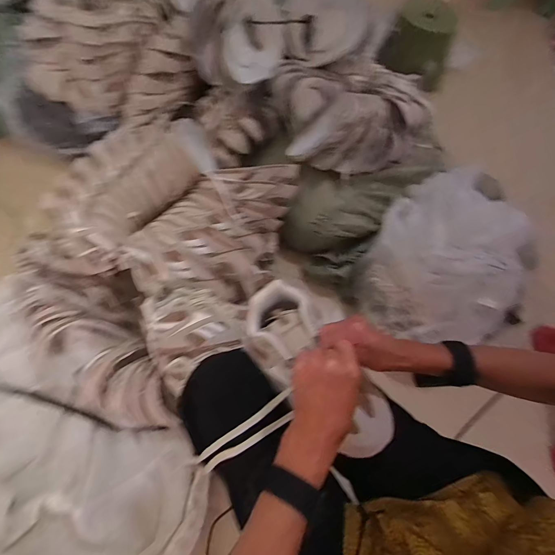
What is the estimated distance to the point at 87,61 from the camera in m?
0.88

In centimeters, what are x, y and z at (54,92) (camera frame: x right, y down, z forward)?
(-64.5, -53.5, 91.3)

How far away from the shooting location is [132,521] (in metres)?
0.65

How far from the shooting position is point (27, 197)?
104.3 cm

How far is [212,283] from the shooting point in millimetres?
716

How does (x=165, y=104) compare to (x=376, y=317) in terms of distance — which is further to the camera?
(x=165, y=104)

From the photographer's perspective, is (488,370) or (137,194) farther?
(137,194)

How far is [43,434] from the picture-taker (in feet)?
2.27

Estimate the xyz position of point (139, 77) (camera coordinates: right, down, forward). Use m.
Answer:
(-0.402, -0.583, 0.920)

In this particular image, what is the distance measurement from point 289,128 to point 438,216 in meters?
0.47

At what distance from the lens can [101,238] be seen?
2.135 feet

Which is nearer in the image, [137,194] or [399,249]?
[137,194]

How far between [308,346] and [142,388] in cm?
41.8

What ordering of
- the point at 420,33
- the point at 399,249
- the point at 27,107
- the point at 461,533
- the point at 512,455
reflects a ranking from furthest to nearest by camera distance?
the point at 420,33 > the point at 27,107 > the point at 512,455 > the point at 399,249 > the point at 461,533

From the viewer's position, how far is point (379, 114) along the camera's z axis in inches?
32.83

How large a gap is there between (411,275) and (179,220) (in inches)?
22.08

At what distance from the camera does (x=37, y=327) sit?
2.273ft

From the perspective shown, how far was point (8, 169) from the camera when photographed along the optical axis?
3.444ft

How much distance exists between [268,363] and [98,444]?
536 millimetres

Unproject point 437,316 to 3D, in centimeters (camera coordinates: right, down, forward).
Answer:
(40.4, 9.8, 79.7)

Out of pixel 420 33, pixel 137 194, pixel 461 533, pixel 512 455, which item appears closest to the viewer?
pixel 461 533

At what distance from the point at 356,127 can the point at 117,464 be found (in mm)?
984

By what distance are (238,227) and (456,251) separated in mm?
482
